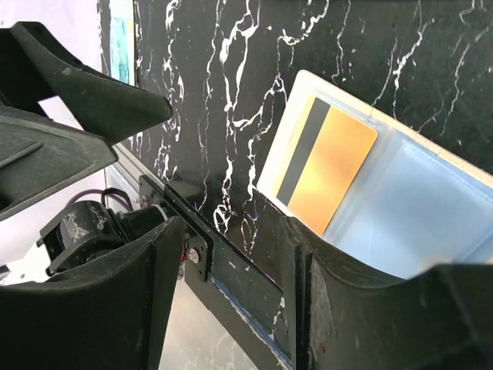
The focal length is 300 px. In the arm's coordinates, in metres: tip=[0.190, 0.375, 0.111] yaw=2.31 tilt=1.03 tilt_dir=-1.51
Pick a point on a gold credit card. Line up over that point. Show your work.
Gold credit card: at (331, 144)
Where the gripper would land: (335, 189)
Error right in the image ≈ -0.006 m
Error up in the image ≈ 0.029 m
Image right, in the arm's axes = (cos(yaw), sin(yaw)) = (cos(2.31), sin(2.31)) = (-0.674, 0.739)
Image up, in the arm's axes = (-sin(yaw), cos(yaw)) = (-0.739, -0.674)
Move = error right × image right + error up × image up = -0.006 × (-0.674, 0.739) + 0.029 × (-0.739, -0.674) = (-0.017, -0.024) m
Target = tip + move = (0.190, 0.375) + (-0.017, -0.024) = (0.173, 0.351) m
Length of the move = √((-0.017)² + (-0.024)²) = 0.029 m
Lined up already (within 0.02 m)? 0.029 ≥ 0.02, so no
